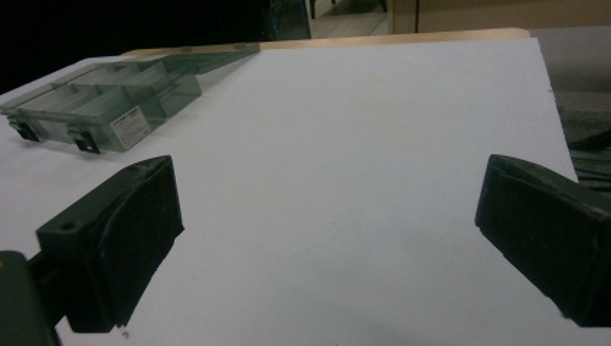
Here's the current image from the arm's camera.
Q: The point at (222, 264): more than 300 mm from the lens or not?
A: Nope.
Q: Determine whether the point at (592, 310) is positioned farther from the camera than the point at (335, 84).
A: Nope.
Q: Give an estimate of the distance between the point at (222, 264) and the point at (82, 312). [mm] A rough figure will do.
A: Approximately 121 mm.
Q: How far is it from the point at (592, 310) over to the point at (275, 319)? [mm] A rough figure will do.
A: Approximately 119 mm.
Q: Measure how far the point at (516, 322) and the point at (105, 296) are from each other. [mm] A rough figure will do.
A: Approximately 145 mm.
